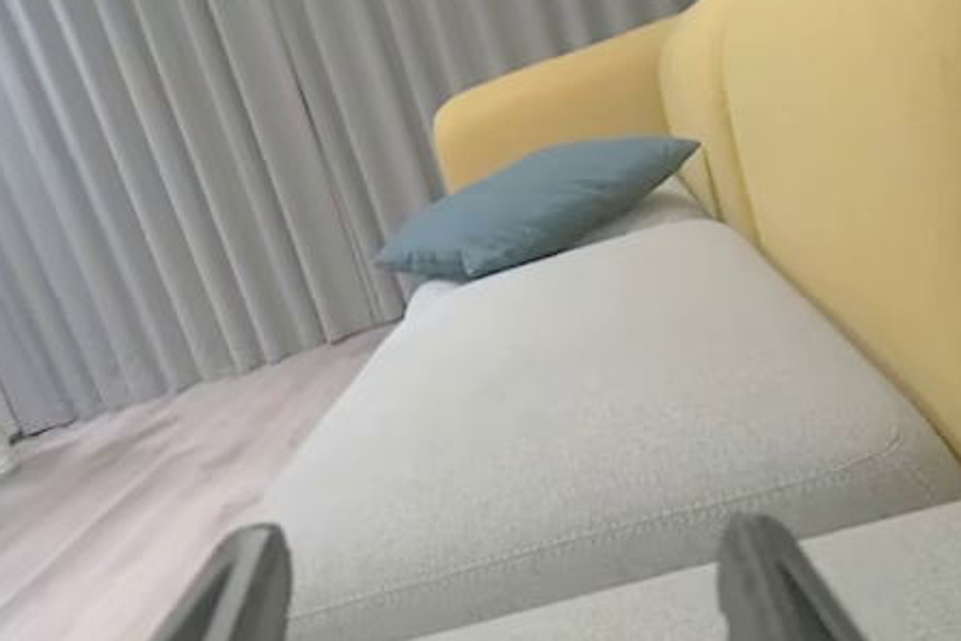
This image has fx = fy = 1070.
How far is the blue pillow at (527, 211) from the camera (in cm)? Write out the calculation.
True span ~ 50.9 cm
Edges: (406, 273), (672, 138)
Apparent span = sqrt((672 - 406)**2 + (273 - 138)**2) = 298 px
Distance = focal length * true span / apparent span = 1070 * 50.9 / 298 = 182.8 cm
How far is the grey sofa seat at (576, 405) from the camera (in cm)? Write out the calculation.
True span ~ 48.9 cm
Edges: (277, 482), (840, 338)
Apparent span = sqrt((840 - 277)**2 + (482 - 338)**2) = 581 px
Distance = focal length * true span / apparent span = 1070 * 48.9 / 581 = 90.1 cm
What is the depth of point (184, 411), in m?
3.627
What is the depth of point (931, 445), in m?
0.683
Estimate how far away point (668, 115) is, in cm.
269.0
